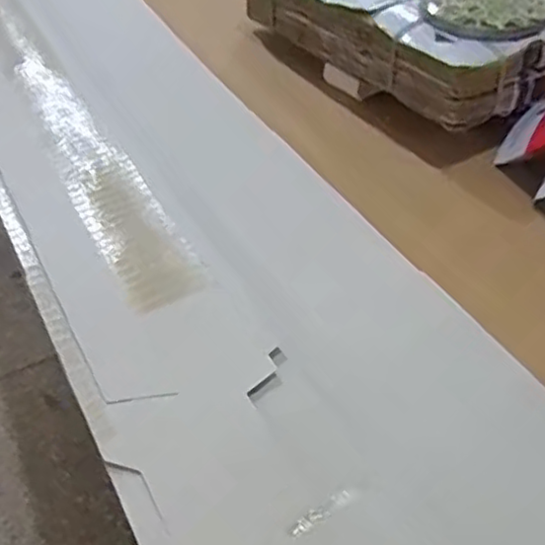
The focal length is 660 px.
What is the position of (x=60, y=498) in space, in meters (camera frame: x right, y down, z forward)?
(-0.439, 0.467, 1.340)

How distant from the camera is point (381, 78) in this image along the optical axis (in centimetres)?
95.2

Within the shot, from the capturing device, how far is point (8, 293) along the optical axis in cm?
182.6

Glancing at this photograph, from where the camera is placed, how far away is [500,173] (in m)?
0.86

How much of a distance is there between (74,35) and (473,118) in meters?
1.27

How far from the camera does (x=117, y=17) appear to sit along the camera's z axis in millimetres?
1802

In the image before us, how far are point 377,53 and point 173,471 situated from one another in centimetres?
66.0

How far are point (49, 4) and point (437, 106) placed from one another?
1.28 m

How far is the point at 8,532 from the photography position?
4.209 ft

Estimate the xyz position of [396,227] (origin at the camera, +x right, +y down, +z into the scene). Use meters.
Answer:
(0.170, -0.060, 0.923)

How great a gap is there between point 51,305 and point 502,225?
537 millimetres

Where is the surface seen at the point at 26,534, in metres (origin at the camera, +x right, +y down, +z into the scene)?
(-0.490, 0.521, 1.281)

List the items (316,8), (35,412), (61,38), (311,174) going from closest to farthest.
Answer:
(311,174), (316,8), (35,412), (61,38)

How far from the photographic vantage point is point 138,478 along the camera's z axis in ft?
1.72

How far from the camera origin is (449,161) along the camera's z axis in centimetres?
90.6

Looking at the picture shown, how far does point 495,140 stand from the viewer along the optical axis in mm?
900

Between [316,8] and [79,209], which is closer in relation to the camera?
[79,209]

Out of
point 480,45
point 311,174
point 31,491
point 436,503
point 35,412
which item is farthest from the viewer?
point 35,412

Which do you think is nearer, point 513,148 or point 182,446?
point 182,446

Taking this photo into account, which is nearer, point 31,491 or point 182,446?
point 182,446

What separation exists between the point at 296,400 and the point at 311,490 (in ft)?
0.27

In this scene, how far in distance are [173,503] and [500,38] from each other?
684 mm

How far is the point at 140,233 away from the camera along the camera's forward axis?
0.76 m
